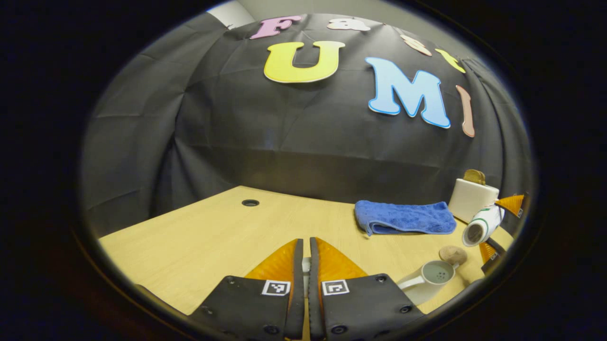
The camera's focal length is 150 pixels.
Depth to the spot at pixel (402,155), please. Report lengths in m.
0.533
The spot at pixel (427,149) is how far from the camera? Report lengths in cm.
49.7
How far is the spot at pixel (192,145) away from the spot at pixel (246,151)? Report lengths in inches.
13.8
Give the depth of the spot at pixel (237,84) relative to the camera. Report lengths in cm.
55.2
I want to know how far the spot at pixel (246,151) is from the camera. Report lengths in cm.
63.1
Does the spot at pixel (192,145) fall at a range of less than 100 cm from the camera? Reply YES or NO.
YES
